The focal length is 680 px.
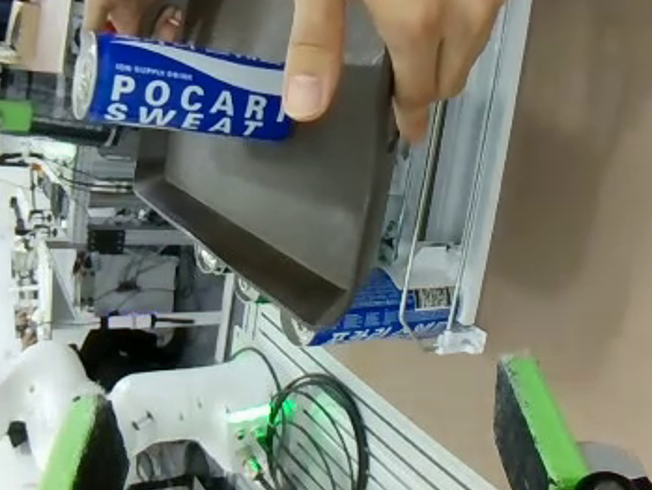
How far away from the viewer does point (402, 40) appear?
0.941 ft

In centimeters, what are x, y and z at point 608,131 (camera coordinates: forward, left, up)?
(41.4, -18.4, 7.3)

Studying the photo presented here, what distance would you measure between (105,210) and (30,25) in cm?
88.3

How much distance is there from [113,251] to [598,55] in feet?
8.93

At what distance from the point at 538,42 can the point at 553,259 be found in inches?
6.17

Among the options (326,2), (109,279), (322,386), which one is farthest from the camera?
(109,279)

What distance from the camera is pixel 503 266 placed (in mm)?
494

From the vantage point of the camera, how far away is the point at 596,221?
422 mm

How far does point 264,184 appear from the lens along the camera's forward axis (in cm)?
48.7

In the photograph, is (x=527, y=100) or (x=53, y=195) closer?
(x=527, y=100)

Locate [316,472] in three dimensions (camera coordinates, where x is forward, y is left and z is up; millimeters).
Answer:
(997, 16, -346)

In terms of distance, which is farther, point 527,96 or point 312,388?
point 312,388

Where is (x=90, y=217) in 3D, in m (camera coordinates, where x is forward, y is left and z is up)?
(2.870, 1.037, 0.111)

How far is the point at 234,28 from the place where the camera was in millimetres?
542

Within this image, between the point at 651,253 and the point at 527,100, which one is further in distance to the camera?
the point at 527,100

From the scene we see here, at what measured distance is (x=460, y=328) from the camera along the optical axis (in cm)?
51.5

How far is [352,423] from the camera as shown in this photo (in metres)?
0.91

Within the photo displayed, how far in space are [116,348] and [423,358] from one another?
2.89 meters

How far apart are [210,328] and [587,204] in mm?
2940

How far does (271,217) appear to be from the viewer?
1.581 feet

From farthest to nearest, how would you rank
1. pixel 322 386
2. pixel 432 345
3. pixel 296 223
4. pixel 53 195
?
pixel 53 195 → pixel 322 386 → pixel 432 345 → pixel 296 223

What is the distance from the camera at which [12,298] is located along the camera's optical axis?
96.93 inches

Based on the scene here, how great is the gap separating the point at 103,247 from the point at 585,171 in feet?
8.75
